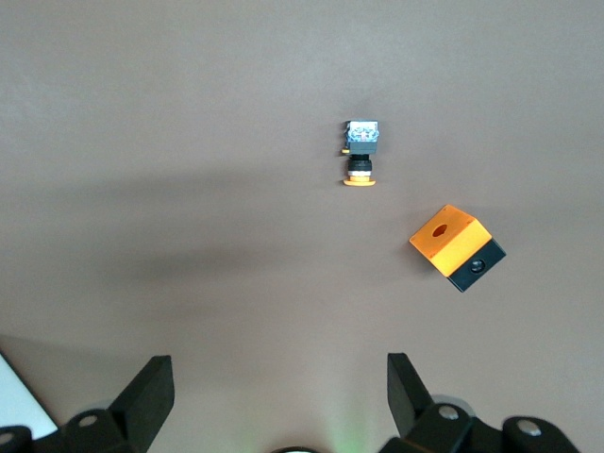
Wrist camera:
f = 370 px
Input: Need depth of pixel (246, 59) from the camera.
Output: about 16 inches
Input: Range to pixel (332, 31)?
Output: about 16 inches
Input: camera to pixel (216, 172) distance pls
Output: about 18 inches
Input: Pixel (102, 334) is how far from the camera?
Output: about 20 inches
